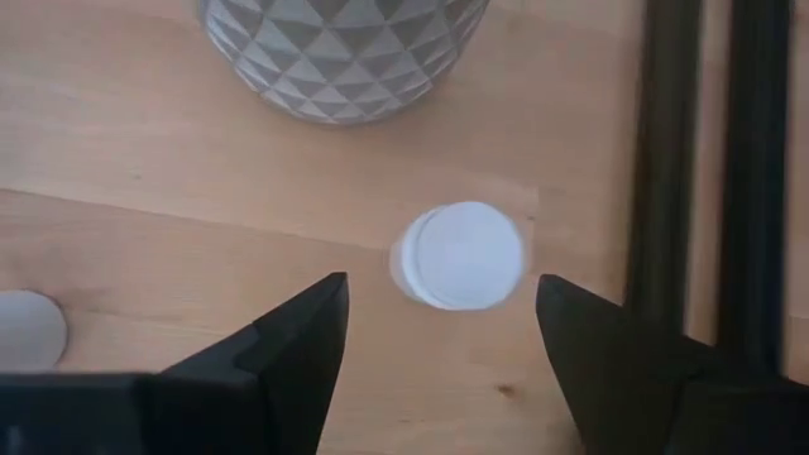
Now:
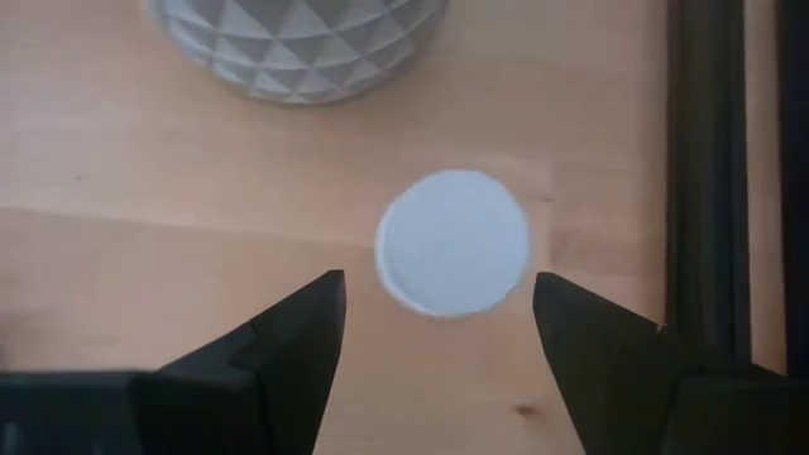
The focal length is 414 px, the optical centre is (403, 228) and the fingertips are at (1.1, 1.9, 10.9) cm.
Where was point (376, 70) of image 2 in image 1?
[399, 103]
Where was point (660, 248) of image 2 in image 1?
[622, 261]
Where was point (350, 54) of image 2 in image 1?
[384, 94]
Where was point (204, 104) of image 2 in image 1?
[247, 119]
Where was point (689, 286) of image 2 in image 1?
[643, 291]
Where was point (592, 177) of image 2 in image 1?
[570, 201]
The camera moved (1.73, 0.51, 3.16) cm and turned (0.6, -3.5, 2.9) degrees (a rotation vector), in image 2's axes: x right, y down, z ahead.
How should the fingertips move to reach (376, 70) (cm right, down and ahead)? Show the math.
In image 1: (399, 103)
Lens distortion: small
Without the rotation = (399, 103) rotated by (-0.6, 3.5, -2.9) degrees = (418, 107)
Disparity in x = 418 - 376 = 42 px
Pixels from centre = 418 - 403 = 15 px
Depth = (focal length * move right - pixels from centre * move ahead) / disparity = (414 * 1.73 - 15 * 3.16) / 42 = (716.22 - 47.4) / 42 = 668.82 / 42 = 15.9 cm
Right of the camera = (x - centre x) * depth / focal length = (376 - 403) * 15.9 / 414 = -1.0 cm
Down from the camera = (y - centre y) * depth / focal length = (70 - 228) * 15.9 / 414 = -6.1 cm
From the fingertips = (right, down, depth) - fingertips = (-1.0, -6.1, 15.9) - (1.1, 1.9, 10.9) = (-2.1, -8.0, 5.0) cm
Between the fingers? no
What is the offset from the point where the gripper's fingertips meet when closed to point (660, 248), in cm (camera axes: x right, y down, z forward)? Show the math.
In image 1: (622, 261)
Lens distortion: small
Without the rotation = (622, 261) rotated by (-0.6, 3.5, -2.9) degrees = (657, 254)
Disparity in y = 254 - 248 = 6 px, too small to triangulate
Depth by eye ≈ 16.7 cm
Right of the camera = (x - centre x) * depth / focal length = (660 - 403) * 16.7 / 414 = 10.4 cm
Down from the camera = (y - centre y) * depth / focal length = (248 - 228) * 16.7 / 414 = 0.8 cm
From the fingertips = (right, down, depth) - fingertips = (10.4, 0.8, 16.7) - (1.1, 1.9, 10.9) = (9.3, -1.1, 5.8) cm
Between the fingers? no
